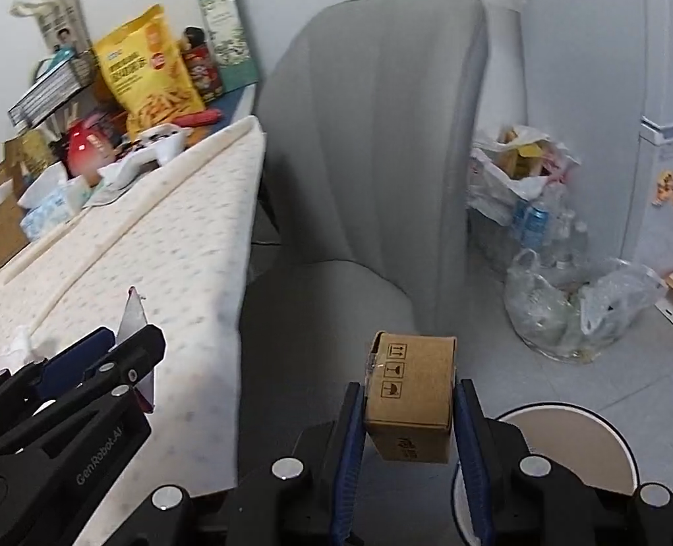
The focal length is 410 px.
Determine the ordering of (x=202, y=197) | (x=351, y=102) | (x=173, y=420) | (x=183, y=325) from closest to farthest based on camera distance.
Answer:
(x=173, y=420)
(x=183, y=325)
(x=202, y=197)
(x=351, y=102)

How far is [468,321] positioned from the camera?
110.5 centimetres

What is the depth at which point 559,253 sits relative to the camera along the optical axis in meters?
0.953

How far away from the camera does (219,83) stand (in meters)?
0.900

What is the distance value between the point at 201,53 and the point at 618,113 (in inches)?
37.86

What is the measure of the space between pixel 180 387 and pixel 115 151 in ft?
2.427

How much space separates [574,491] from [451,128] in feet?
1.174

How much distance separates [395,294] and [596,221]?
0.661 meters

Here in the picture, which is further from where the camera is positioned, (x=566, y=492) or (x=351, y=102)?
(x=351, y=102)

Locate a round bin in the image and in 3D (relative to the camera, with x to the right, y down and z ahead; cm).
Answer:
[578, 435], at (33.6, 23.3, 46.6)

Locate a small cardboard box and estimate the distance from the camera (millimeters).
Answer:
(410, 396), 112 millimeters

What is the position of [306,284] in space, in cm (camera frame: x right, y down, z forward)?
(-5.6, 2.1, 76.1)

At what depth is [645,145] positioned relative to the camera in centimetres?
62.9

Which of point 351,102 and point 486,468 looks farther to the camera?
point 351,102

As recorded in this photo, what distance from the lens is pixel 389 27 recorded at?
0.493m

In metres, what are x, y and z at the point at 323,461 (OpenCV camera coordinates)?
(-0.004, 0.042, 0.084)

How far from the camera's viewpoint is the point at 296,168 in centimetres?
71.2

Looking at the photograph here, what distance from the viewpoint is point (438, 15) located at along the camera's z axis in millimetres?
386

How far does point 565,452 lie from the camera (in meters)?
0.510
